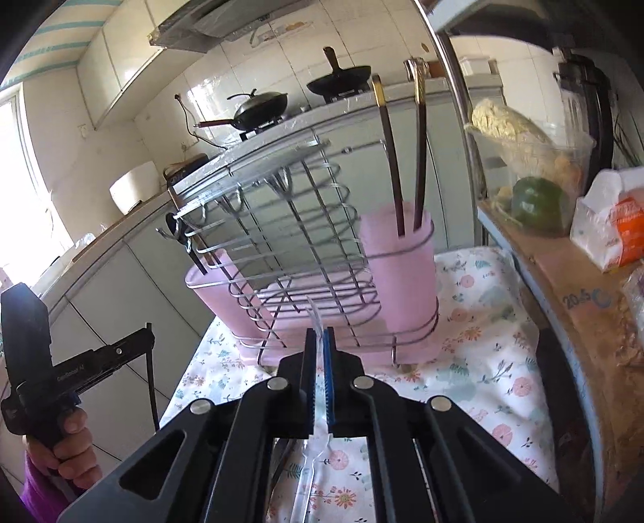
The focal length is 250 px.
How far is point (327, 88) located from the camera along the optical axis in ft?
2.79

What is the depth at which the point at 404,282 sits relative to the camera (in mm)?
186

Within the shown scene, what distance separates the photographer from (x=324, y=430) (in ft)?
0.74

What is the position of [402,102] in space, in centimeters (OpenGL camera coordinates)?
(28.2, 59.2, -67.1)

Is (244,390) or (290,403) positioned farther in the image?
(244,390)

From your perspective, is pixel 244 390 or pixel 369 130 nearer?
pixel 244 390

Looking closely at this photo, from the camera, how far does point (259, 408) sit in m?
0.06

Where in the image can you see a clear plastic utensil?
(321, 386)

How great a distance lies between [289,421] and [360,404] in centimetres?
2.4

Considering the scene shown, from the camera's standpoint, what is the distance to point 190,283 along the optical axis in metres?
0.26

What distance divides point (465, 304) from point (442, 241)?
0.82 meters

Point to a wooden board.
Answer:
[564, 274]

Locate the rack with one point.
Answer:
(290,225)

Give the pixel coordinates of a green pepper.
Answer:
[535, 201]

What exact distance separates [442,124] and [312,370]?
0.93 m

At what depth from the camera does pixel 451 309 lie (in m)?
0.28

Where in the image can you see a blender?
[584, 101]

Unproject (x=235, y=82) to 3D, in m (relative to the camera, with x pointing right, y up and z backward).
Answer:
(-0.513, 1.150, -1.095)

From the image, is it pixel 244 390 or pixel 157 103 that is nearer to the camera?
pixel 244 390

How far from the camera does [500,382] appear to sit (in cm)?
18.3

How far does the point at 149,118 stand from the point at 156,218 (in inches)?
42.67

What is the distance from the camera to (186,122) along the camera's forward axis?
4.136 ft
